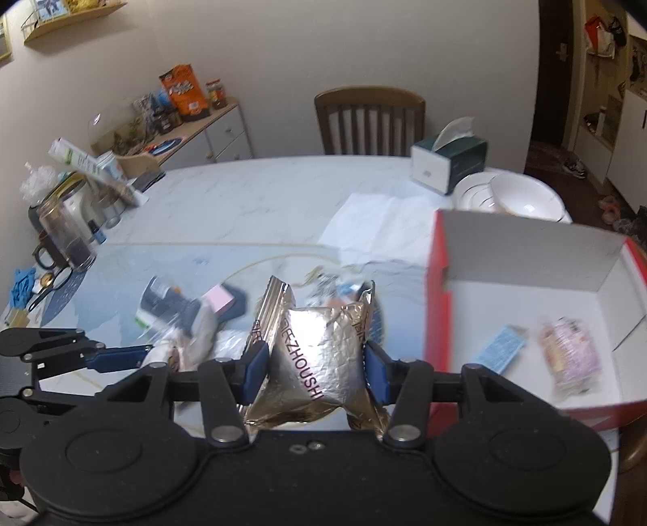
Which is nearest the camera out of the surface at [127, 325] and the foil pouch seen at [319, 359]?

foil pouch seen at [319, 359]

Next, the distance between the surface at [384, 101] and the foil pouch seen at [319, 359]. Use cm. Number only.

114.3

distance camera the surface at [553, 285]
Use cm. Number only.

31.3

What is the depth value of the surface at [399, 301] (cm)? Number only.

35.5

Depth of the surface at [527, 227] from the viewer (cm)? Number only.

27.2

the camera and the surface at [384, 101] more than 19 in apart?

Yes.

